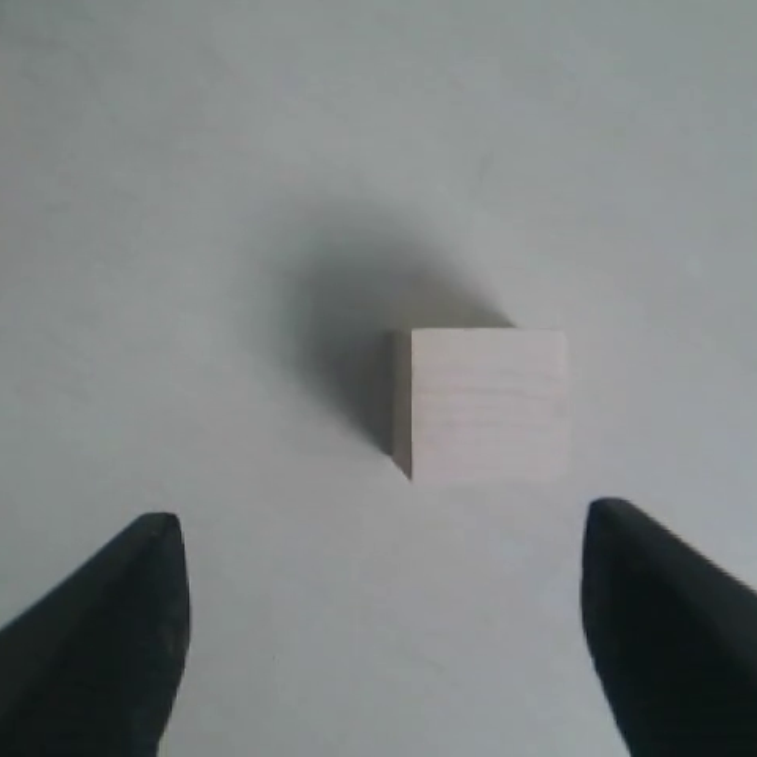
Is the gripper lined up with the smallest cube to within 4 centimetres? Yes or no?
Yes.
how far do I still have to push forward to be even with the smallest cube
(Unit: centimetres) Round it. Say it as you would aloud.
Seven centimetres.
